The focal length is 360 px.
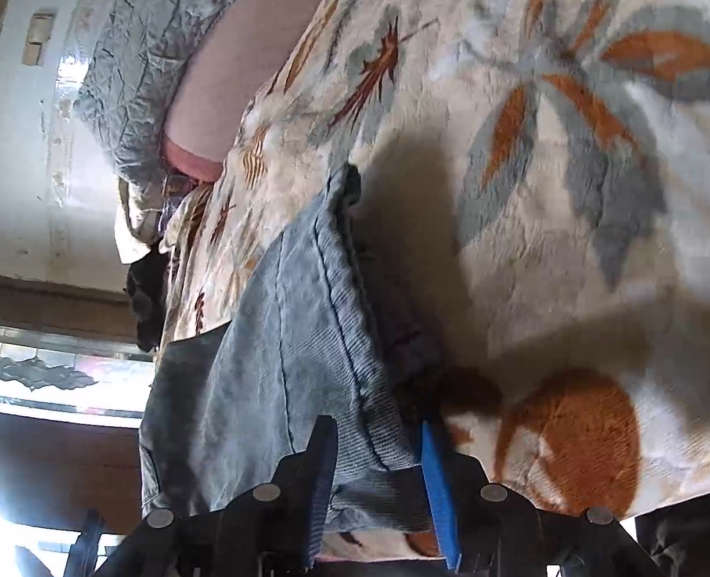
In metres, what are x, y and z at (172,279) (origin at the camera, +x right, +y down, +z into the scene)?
(-0.486, -0.035, 0.865)

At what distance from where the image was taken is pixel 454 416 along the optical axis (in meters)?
0.13

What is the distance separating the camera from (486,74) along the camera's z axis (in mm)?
144

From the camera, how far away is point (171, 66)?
0.55 metres

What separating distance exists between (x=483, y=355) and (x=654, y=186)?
0.09 metres

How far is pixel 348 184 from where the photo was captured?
0.594ft

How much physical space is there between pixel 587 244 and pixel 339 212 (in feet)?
0.37

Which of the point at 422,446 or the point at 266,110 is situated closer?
the point at 422,446

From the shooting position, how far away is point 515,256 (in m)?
0.12

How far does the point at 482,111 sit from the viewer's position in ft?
0.47

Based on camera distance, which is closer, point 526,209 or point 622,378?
point 622,378

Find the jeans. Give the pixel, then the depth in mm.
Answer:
[286,341], 179 mm

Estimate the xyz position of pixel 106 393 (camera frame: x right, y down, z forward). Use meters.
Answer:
(-1.008, 0.382, 1.133)

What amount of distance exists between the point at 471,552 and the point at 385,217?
160 mm

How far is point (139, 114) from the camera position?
0.61 meters

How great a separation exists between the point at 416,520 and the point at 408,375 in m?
0.06

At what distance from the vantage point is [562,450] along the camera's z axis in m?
0.10

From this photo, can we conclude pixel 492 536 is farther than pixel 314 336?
No
